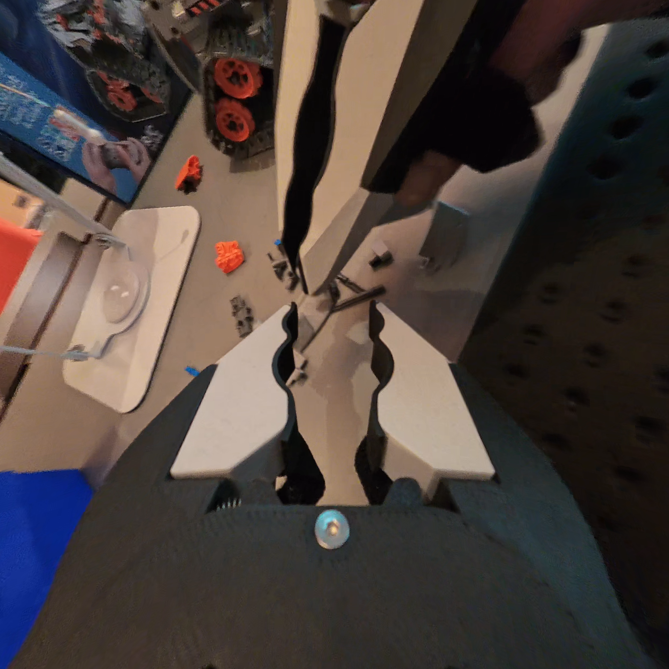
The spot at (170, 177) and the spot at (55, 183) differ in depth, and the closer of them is the spot at (170, 177).
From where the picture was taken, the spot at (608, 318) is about 5 inches away.
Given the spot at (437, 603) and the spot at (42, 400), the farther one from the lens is the spot at (42, 400).
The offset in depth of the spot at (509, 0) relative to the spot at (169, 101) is -11 inches.
